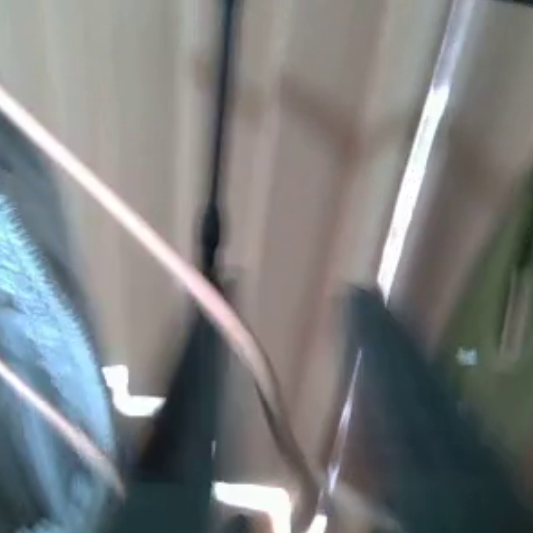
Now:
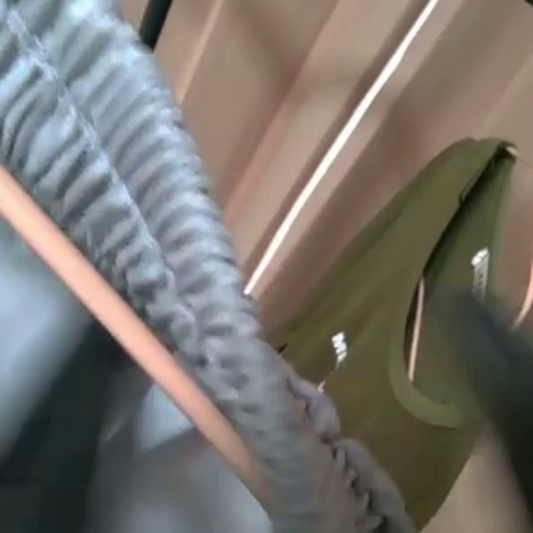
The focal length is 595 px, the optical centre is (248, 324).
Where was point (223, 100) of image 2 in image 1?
[299, 180]
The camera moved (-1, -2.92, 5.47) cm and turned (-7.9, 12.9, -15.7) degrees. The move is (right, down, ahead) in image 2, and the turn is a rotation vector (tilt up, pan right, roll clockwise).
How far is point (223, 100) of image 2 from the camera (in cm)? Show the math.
In image 1: (299, 180)
Lens distortion: small
Without the rotation = (299, 180) rotated by (7.9, -12.9, 15.7) degrees = (216, 92)
Shift in y = 92 − 100 = -8 px, too small to triangulate
Depth by eye ≈ 72.4 cm
